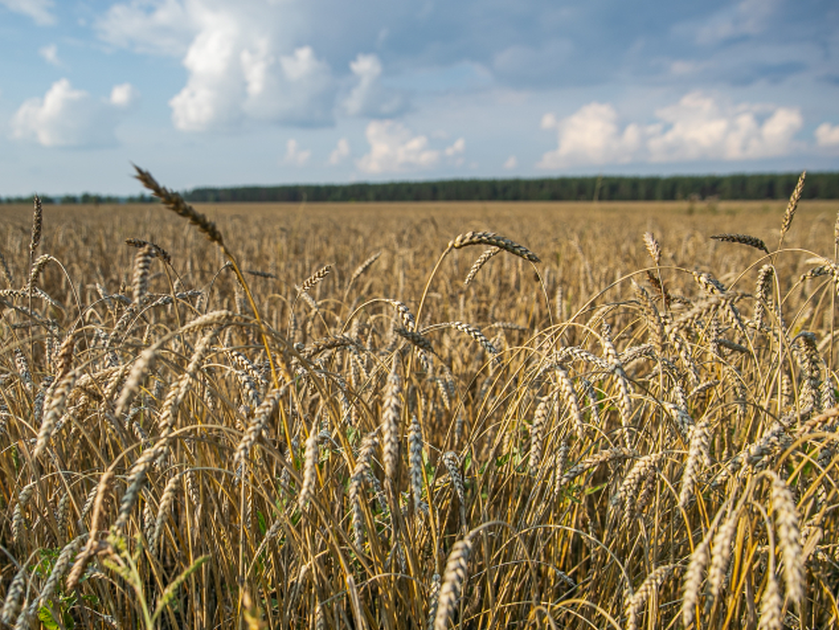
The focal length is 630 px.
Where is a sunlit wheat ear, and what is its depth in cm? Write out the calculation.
Position in the image: (789, 540)
Endpoints: (777, 475), (798, 606)
Apparent span = √((798 − 777)² + (606 − 475)²) = 133 px
Real span ≈ 8.5 cm
Distance from the camera = focal length × real span ÷ apparent span = 630 × 8.5 ÷ 133 = 40.3 cm
